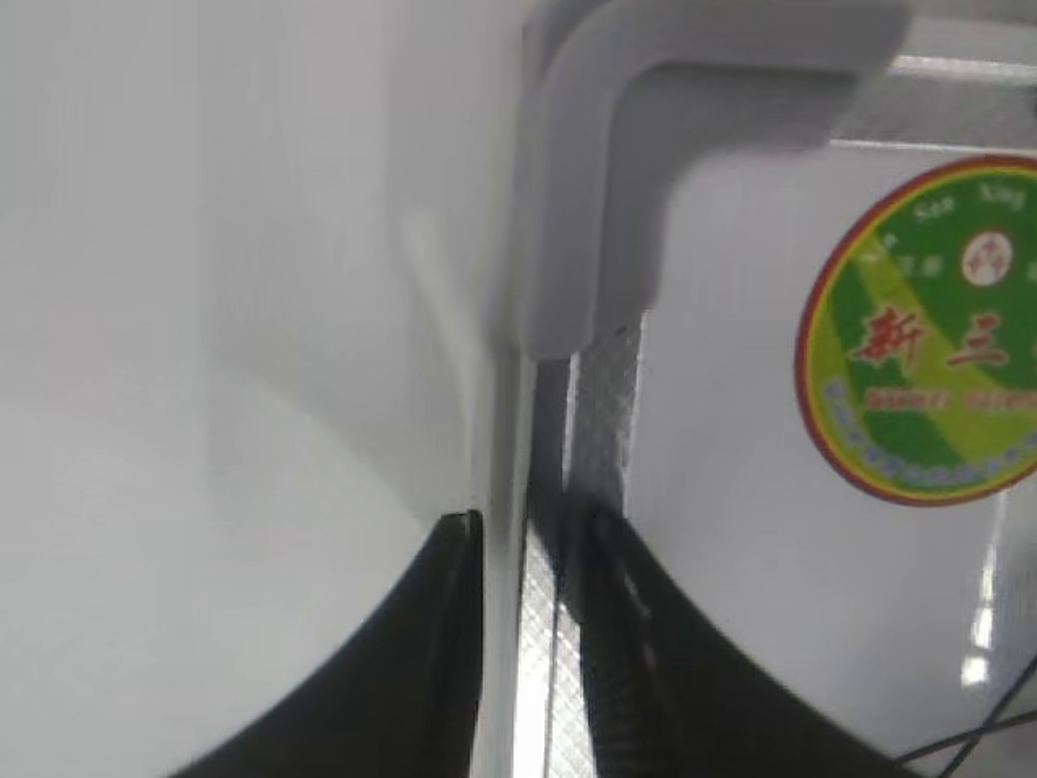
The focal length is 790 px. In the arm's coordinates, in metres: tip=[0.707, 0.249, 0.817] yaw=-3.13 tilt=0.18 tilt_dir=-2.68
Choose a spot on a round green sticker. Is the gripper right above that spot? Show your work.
Round green sticker: pixel (930, 333)
Going straight down, the gripper lands at: (530, 579)
Offset right in the image: about 0.062 m
Offset up in the image: about 0.037 m
Image right, in the arm's axes = (cos(yaw), sin(yaw)) = (cos(-3.13), sin(-3.13)) = (-1.000, -0.012)
Image up, in the arm's axes = (-sin(yaw), cos(yaw)) = (0.012, -1.000)
Move = offset right * image right + offset up * image up = 0.062 * (-1.000, -0.012) + 0.037 * (0.012, -1.000) = (-0.062, -0.038) m
Target = tip + move = (0.707, 0.249) + (-0.062, -0.038) = (0.645, 0.211) m
Distance to move = sqrt((-0.062)^2 + (-0.038)^2) = 0.073 m
Lined up (within 0.02 m)? 0.073 >= 0.02, so no
